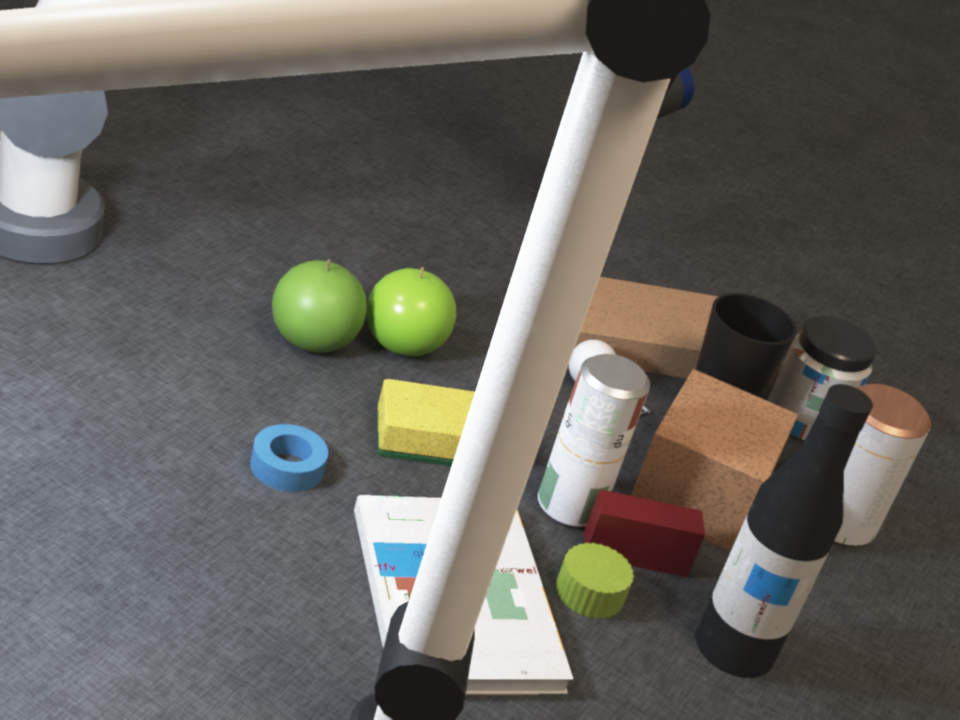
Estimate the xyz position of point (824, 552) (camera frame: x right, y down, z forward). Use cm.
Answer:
(23.2, 13.0, 103.7)

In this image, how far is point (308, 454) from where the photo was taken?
3.836ft

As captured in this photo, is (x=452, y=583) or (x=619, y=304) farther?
(x=619, y=304)

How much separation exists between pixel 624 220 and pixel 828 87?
577 millimetres

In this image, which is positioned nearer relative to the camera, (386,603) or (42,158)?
(386,603)

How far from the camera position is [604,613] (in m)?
1.109

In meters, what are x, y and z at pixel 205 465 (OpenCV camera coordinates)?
(-0.204, 0.079, 1.146)

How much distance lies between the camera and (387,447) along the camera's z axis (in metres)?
1.197

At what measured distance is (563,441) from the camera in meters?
1.154

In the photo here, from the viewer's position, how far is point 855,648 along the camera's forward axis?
115.0cm

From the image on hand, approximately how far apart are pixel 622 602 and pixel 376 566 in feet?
0.598

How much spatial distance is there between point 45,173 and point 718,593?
2.119 feet

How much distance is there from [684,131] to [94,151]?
2.325 ft

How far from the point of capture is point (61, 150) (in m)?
1.252

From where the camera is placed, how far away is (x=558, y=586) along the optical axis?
1122mm

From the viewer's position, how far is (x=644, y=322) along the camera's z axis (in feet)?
4.564

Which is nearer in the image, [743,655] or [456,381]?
[743,655]
